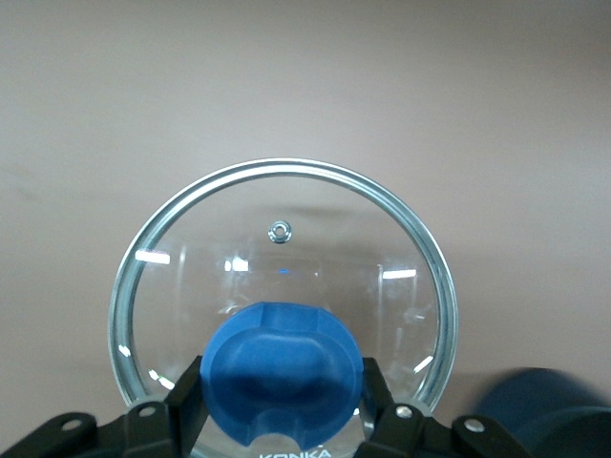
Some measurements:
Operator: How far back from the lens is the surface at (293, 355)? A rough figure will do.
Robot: about 5 inches
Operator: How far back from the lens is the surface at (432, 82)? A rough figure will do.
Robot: about 14 inches
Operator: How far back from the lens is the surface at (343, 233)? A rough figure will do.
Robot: about 13 inches
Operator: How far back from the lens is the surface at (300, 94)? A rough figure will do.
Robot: about 14 inches
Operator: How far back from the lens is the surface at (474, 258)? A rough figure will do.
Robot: about 14 inches
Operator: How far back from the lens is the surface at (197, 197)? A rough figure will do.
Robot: about 7 inches
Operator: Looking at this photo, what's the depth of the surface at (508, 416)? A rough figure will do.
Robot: about 14 inches
